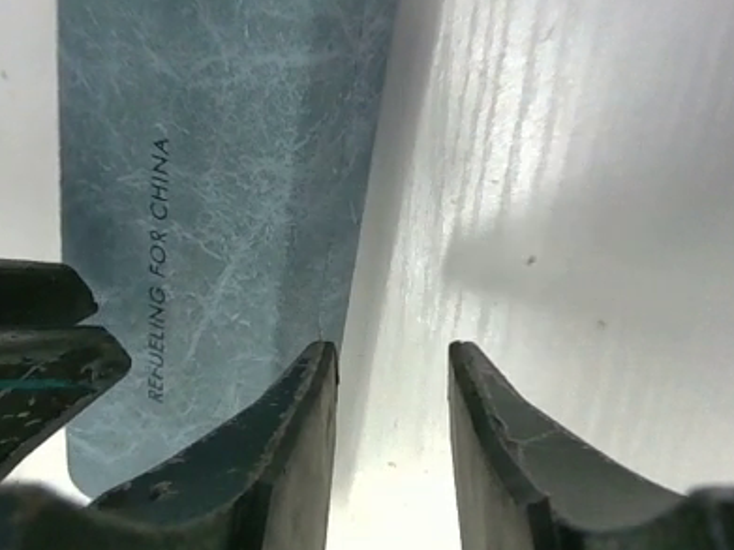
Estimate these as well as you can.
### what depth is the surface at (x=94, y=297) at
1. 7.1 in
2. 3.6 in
1. 7.1 in

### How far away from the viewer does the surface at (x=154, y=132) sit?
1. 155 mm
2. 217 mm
1. 155 mm

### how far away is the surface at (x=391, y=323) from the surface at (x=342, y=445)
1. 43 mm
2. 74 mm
1. 43 mm

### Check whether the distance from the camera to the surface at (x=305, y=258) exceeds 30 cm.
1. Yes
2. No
2. No

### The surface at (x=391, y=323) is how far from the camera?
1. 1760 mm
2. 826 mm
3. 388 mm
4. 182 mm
4. 182 mm

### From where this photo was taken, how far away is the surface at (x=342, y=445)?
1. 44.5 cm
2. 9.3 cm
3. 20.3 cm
3. 20.3 cm

